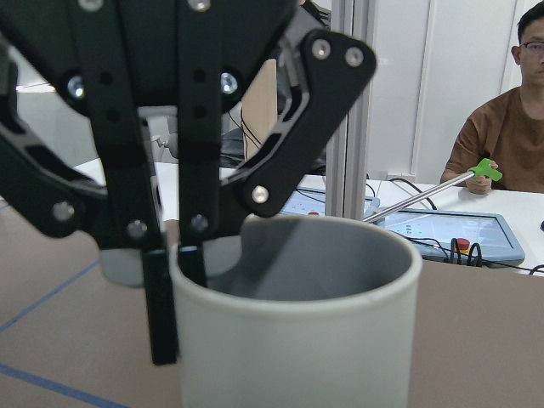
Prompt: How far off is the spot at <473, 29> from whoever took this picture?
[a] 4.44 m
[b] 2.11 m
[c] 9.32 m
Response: b

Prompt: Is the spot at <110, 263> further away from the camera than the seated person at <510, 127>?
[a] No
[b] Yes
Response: a

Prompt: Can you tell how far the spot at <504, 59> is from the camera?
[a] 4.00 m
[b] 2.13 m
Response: b

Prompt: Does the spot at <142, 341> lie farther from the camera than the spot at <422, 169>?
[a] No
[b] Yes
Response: a

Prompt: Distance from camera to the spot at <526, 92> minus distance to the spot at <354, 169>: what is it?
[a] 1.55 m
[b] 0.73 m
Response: b

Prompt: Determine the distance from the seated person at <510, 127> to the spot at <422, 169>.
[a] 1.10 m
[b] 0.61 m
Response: a

